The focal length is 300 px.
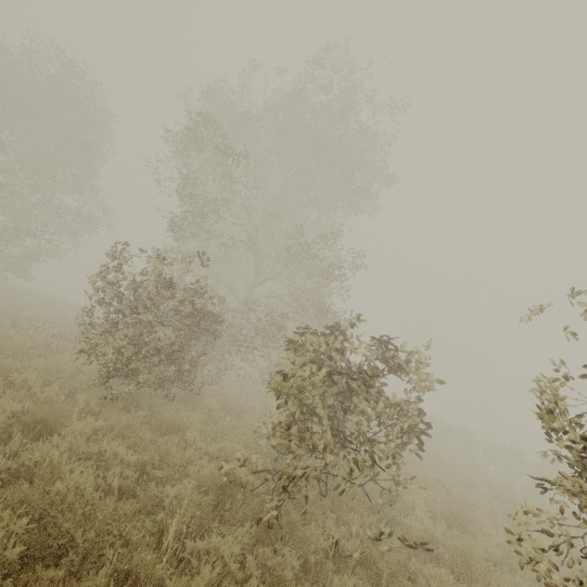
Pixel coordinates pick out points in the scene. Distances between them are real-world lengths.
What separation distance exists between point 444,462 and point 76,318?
14827 millimetres

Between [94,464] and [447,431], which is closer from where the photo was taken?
[94,464]

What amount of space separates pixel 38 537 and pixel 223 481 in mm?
2166

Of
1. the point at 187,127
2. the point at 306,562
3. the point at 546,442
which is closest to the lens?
the point at 306,562

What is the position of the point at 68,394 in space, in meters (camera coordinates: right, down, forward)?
(-5.36, 2.41, 7.09)

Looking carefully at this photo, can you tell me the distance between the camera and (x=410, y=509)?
6.65 m

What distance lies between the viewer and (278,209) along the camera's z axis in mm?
18947

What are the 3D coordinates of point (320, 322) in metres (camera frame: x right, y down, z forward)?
(1.33, 1.41, 14.53)

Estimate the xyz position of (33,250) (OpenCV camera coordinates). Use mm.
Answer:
(-15970, -2624, 18297)

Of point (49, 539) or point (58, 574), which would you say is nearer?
point (58, 574)

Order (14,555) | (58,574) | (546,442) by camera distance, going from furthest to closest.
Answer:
(546,442) > (58,574) > (14,555)

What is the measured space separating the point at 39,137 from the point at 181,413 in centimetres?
2032

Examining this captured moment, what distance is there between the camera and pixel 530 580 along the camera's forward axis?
230 inches

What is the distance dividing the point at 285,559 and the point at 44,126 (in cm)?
2428

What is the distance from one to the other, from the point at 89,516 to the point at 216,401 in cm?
659

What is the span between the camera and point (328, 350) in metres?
6.08

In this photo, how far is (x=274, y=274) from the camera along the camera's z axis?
46.5 ft

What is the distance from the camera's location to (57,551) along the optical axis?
303 centimetres

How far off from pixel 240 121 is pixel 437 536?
16594 mm

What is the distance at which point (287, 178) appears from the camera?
60.1ft

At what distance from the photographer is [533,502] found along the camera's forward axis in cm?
1083

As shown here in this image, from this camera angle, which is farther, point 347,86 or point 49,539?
point 347,86

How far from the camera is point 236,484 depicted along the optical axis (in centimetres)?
463
